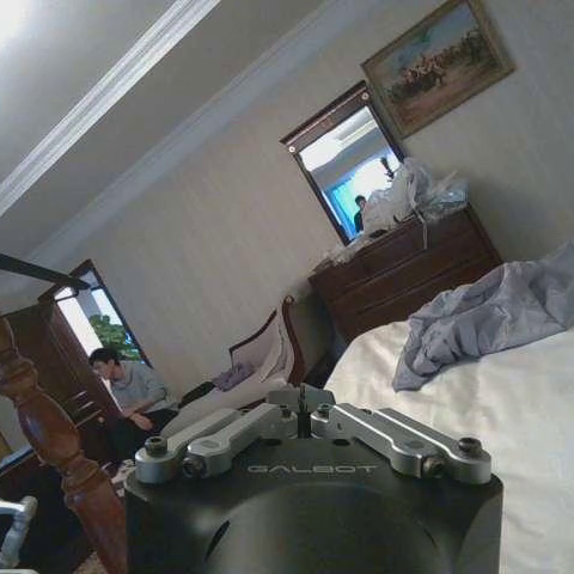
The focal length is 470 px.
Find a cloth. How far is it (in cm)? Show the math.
Location: (141, 385)
Edges: (111, 382), (167, 390)
Apparent span = sqrt((167 - 111)^2 + (390 - 382)^2) = 57 px
Real span: about 45.9 cm
Depth = focal length * real span / apparent span = 470 * 45.9 / 57 = 378.5 cm
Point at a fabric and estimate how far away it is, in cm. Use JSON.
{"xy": [524, 301], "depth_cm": 104.7}
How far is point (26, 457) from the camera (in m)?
3.028
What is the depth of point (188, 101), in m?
3.579
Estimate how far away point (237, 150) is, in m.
3.869
